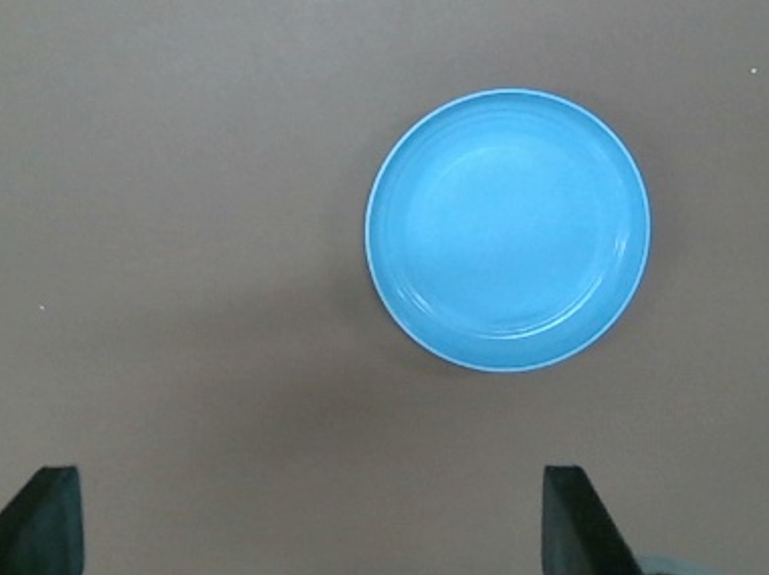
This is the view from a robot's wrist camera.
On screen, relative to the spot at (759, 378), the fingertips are lower.
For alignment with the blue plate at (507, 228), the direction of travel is right.
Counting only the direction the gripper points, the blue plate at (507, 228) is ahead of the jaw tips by 39.3 cm.
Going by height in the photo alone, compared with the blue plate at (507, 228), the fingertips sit lower.
